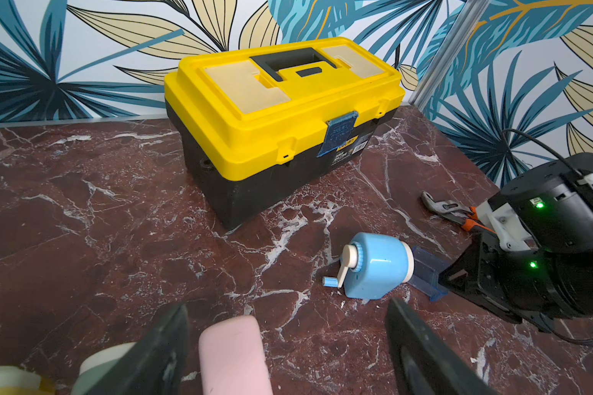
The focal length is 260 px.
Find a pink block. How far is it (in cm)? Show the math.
Pixel: (230, 343)
Edge pixels: (200, 363), (264, 354)
Size in the image = sqrt((264 - 200)^2 + (363 - 354)^2) = 65 px
Physical size: about 5.3 cm
Depth = focal length * physical size / size in the image = 260 * 5.3 / 65 = 21.2 cm
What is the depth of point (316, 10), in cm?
51.9
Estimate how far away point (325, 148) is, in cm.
37.0
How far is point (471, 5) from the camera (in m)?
0.642
